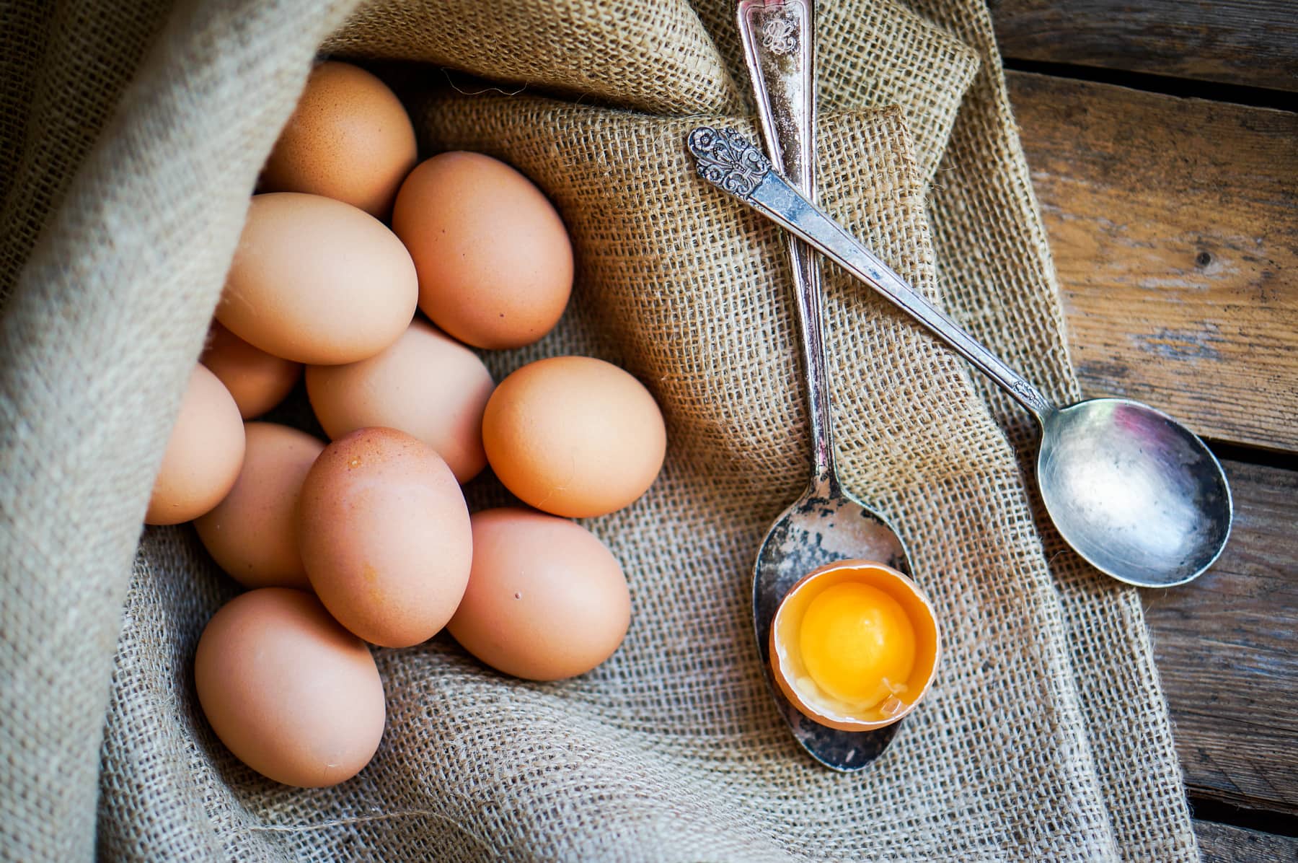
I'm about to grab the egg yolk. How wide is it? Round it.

3 cm

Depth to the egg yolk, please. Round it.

30 cm

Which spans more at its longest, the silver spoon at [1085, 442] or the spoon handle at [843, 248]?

the silver spoon

